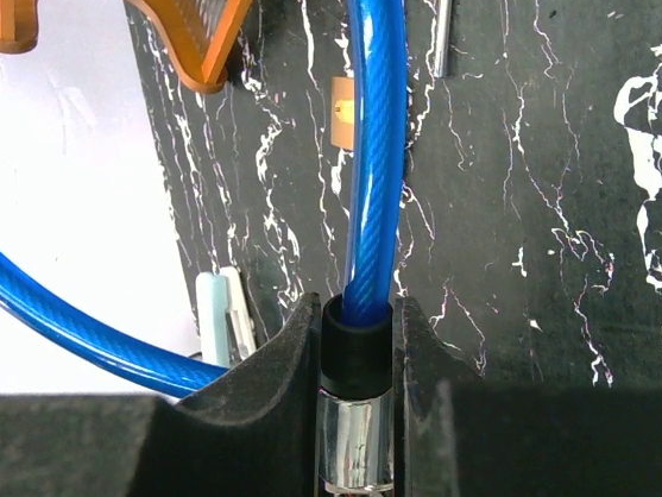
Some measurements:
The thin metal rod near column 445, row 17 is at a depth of 269 millimeters.
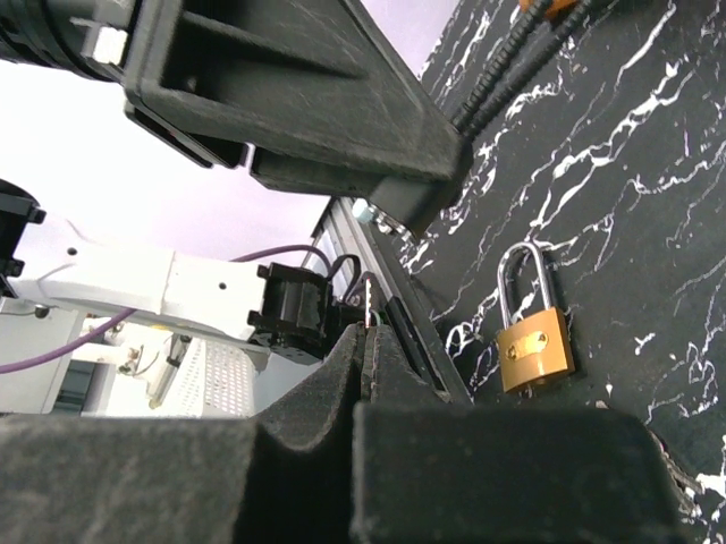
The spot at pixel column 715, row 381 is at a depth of 240 millimeters.
